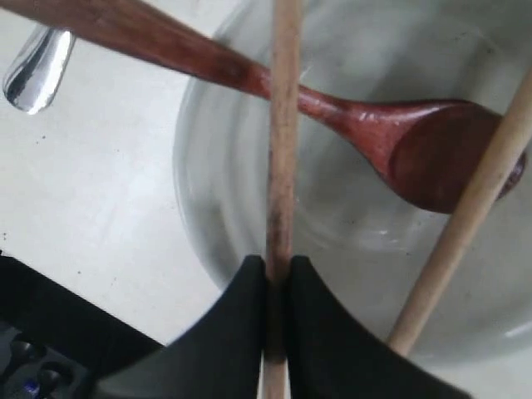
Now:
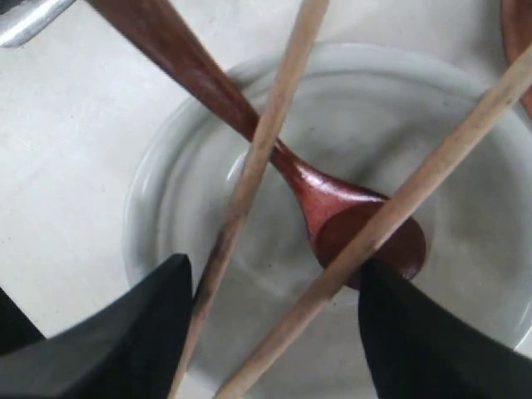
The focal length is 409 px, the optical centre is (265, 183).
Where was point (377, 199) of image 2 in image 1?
[442, 107]
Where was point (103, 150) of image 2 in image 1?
[156, 169]
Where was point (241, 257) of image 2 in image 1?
[321, 222]
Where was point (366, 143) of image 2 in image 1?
[405, 53]
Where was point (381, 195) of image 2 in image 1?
[441, 101]
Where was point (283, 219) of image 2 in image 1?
[348, 169]
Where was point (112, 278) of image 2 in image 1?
[213, 283]
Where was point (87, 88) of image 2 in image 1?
[119, 119]
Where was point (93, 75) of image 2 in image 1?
[118, 104]
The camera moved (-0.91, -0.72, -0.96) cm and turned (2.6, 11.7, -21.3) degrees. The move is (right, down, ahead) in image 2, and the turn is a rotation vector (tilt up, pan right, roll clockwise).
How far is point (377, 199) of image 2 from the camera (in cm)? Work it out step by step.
In image 1: (442, 107)
Lens distortion: small
Corrected for the turn = (442, 107) rotated by (-2.6, -11.7, 21.3) degrees = (362, 180)
Disparity in y = 180 - 199 = -19 px
Pixels from centre = 180 - 183 = -3 px
Depth = (focal length * move down - pixels from centre * move ahead) / disparity = (409 * (-0.72) - (-3) * (-0.96)) / (-19) = (-294.48 - 2.88) / (-19) = -297.36 / (-19) = 15.7 cm
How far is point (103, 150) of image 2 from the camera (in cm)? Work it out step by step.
In image 1: (156, 169)
Lens distortion: small
Corrected for the turn = (156, 169) rotated by (-2.6, -11.7, 21.3) degrees = (73, 129)
Disparity in x = 73 - 103 = -30 px
Pixels from centre = 73 - 265 = -192 px
Depth = (focal length * move right - pixels from centre * move ahead) / disparity = (409 * (-0.91) - (-192) * (-0.96)) / (-30) = (-372.19 - 184.32) / (-30) = -556.51 / (-30) = 18.6 cm
